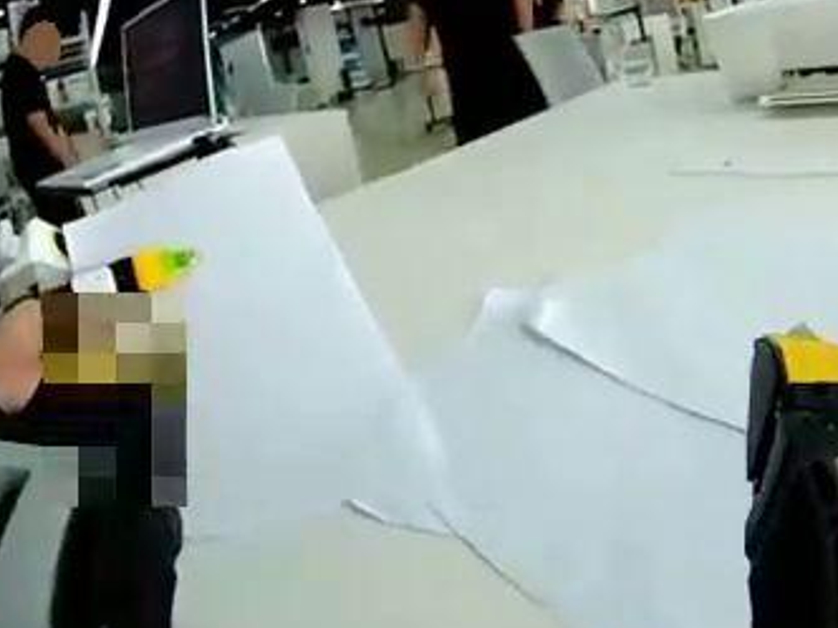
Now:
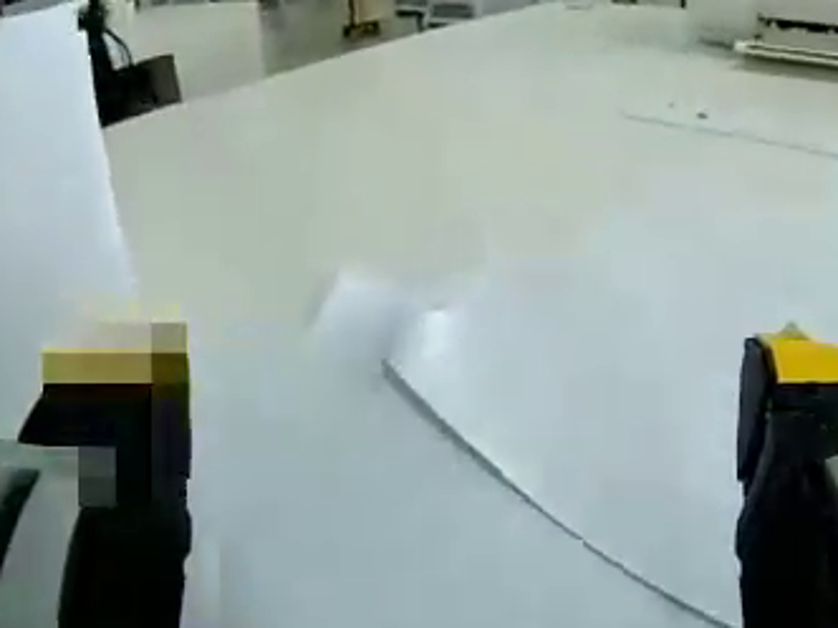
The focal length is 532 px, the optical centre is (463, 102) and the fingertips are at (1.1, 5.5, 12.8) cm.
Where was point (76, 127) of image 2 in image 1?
[296, 210]
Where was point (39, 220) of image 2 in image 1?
[279, 269]
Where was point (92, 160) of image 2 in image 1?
[313, 229]
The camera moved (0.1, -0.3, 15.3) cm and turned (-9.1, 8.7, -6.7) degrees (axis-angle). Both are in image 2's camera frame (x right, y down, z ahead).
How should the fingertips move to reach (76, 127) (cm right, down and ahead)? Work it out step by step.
Match in image 1: (296, 210)
Lens distortion: too large to triangulate
Depth ≈ 19.8 cm
Right of the camera ≈ -17.8 cm
Down from the camera ≈ 1.1 cm
Offset = (right, down, depth) − fingertips = (-17.8, 1.1, 19.8) − (1.1, 5.5, 12.8) = (-18.9, -4.4, 7.0) cm
Would closing now pinch that exact spot? no
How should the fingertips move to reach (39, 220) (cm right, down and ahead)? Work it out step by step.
Match in image 1: (279, 269)
Lens distortion: too large to triangulate
Depth ≈ 17.1 cm
Right of the camera ≈ -18.3 cm
Down from the camera ≈ 5.1 cm
Offset = (right, down, depth) − fingertips = (-18.3, 5.1, 17.1) − (1.1, 5.5, 12.8) = (-19.4, -0.4, 4.3) cm
Would closing now pinch that exact spot? no
